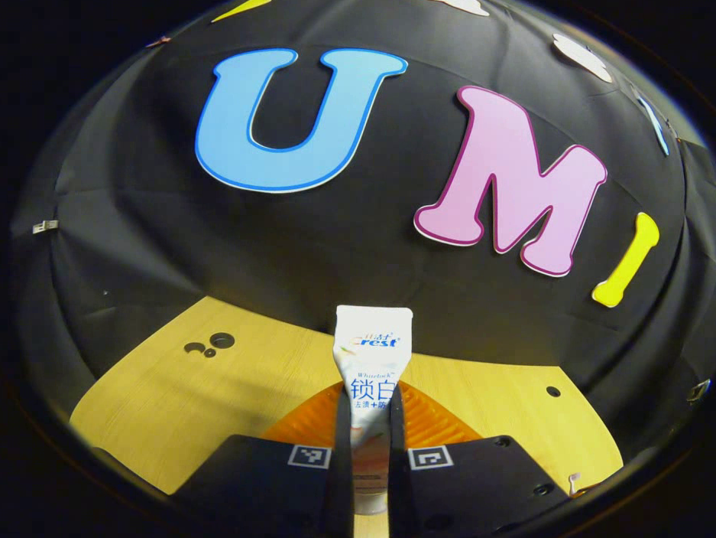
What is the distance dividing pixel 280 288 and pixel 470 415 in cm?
47.5

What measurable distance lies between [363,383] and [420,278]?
309 mm

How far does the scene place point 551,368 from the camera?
0.514 m

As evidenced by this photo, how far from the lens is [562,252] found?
33.0cm

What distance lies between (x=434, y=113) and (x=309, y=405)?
15.40 inches

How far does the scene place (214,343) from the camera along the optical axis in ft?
1.331

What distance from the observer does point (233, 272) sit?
46.6cm

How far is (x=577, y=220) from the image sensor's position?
297mm

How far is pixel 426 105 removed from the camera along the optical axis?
26.6 centimetres

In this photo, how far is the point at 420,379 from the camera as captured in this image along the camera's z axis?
0.452m

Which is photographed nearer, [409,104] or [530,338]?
[409,104]

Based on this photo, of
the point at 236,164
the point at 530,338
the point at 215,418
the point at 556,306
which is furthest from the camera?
the point at 530,338

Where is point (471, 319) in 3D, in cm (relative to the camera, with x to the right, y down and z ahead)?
(22.3, 11.3, 43.7)

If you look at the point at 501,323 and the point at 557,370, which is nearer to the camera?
the point at 501,323

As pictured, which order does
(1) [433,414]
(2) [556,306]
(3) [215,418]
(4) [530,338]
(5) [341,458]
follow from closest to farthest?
(5) [341,458] < (1) [433,414] < (3) [215,418] < (2) [556,306] < (4) [530,338]

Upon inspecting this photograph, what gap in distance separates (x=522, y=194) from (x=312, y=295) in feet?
1.383

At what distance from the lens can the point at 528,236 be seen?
12.93 inches

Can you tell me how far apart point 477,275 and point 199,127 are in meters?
0.571

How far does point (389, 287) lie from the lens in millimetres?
423

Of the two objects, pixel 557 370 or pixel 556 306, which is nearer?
pixel 556 306

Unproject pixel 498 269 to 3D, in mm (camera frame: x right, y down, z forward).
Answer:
(239, 0, 369)

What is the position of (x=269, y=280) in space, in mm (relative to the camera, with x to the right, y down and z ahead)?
(-175, 25, 461)

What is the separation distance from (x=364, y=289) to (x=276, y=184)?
9.92 inches
